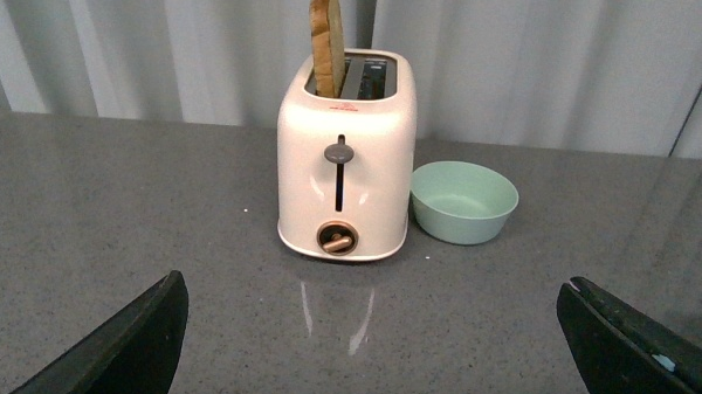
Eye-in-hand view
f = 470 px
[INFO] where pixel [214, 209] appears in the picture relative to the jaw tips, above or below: above
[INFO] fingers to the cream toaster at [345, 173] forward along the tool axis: 11 inches
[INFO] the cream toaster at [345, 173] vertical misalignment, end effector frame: 5 inches down
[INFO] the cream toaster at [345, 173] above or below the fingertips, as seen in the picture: above
